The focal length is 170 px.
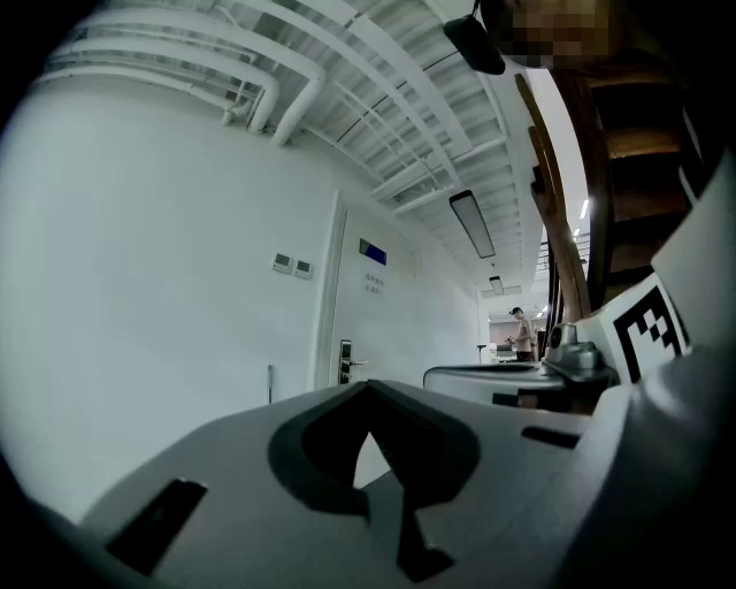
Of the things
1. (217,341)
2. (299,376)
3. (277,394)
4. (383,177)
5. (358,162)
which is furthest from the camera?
(383,177)

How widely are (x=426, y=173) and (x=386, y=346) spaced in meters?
1.329

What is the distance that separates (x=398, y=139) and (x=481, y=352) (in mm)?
4237

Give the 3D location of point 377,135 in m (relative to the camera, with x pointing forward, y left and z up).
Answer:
(1.015, -0.075, 1.183)

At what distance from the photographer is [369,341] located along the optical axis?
1.127 m

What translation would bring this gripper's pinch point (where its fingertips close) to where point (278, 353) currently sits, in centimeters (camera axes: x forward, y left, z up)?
(61.4, 41.5, -21.8)

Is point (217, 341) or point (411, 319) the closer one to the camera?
point (217, 341)

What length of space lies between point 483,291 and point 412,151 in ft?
13.912

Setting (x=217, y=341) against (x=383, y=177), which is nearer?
(x=217, y=341)

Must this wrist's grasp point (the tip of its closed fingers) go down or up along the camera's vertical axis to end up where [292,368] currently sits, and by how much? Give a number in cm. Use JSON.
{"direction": "down", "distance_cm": 30.1}

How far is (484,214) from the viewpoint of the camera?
172.7 cm

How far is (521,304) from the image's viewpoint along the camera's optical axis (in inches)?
153.69

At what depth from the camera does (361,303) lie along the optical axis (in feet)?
3.689

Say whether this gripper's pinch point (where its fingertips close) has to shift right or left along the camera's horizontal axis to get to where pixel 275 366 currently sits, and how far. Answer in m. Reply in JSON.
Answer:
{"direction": "left", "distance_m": 0.426}

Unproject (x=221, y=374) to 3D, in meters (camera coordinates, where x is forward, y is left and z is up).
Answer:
(0.536, 0.584, -0.319)

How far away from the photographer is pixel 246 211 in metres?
0.683

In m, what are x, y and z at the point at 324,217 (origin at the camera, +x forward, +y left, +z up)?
(1.010, 0.265, 0.478)

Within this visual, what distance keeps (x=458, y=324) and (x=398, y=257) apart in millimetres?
1696

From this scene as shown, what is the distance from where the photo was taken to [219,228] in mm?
592

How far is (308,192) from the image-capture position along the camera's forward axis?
37.16 inches

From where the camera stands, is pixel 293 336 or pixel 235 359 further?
pixel 293 336

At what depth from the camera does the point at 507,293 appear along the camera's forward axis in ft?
12.571

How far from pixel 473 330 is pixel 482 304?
1.394m

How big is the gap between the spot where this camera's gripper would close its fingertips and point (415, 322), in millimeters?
1540

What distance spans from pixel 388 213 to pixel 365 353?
1.235m

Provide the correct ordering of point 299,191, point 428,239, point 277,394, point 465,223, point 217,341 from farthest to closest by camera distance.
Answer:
point 428,239
point 465,223
point 299,191
point 277,394
point 217,341

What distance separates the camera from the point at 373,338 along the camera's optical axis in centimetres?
115.4
